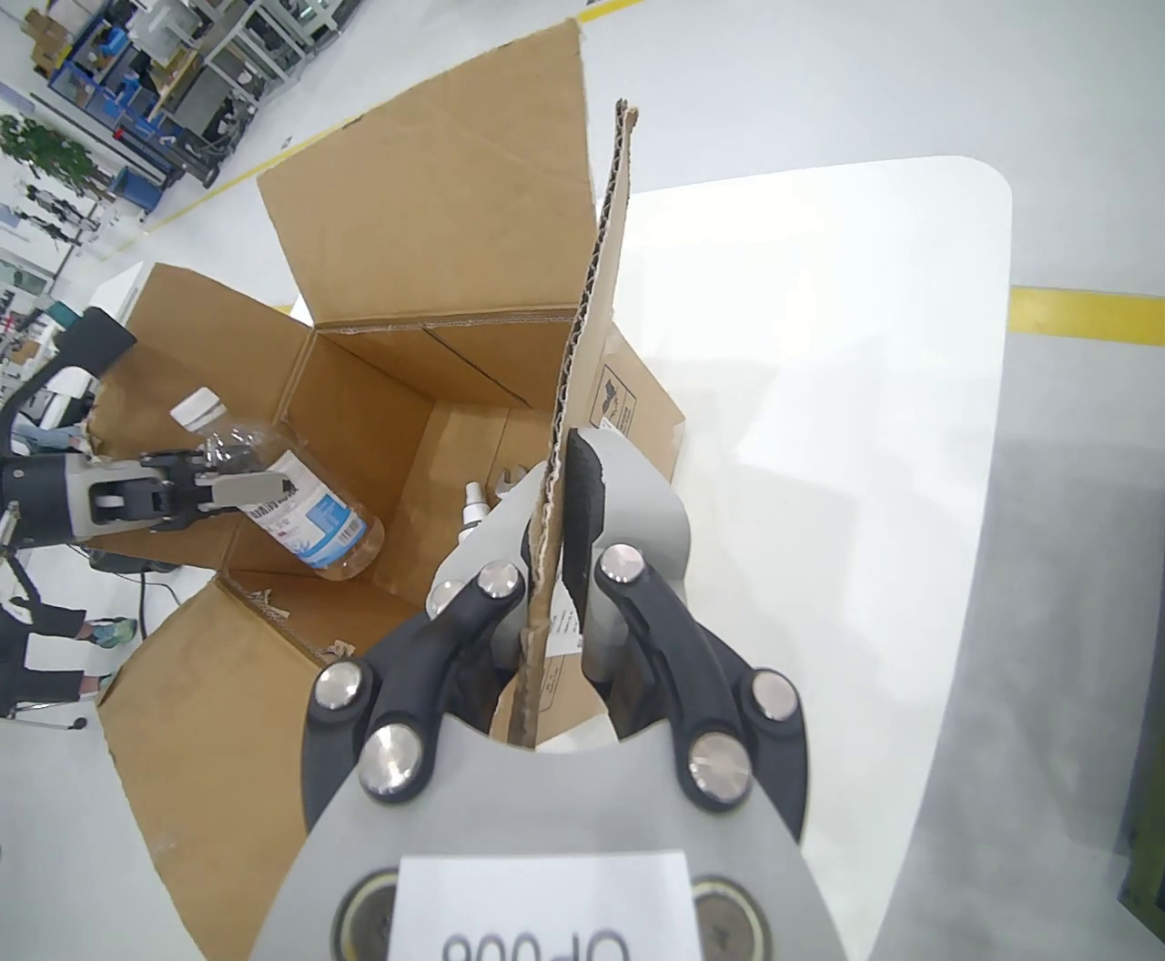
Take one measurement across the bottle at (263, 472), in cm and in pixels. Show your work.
True size: about 18.2 cm
Endpoints: (183, 401), (367, 565)
Size in the image = sqrt((367 - 183)^2 + (565 - 401)^2) = 246 px
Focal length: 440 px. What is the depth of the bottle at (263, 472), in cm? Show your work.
Distance = focal length * true size / size in the image = 440 * 18.2 / 246 = 32.6 cm
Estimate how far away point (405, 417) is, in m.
0.479
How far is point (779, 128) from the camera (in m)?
1.249
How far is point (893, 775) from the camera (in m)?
0.231
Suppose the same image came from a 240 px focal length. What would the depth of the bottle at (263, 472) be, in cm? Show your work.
Distance = focal length * true size / size in the image = 240 * 18.2 / 246 = 17.8 cm
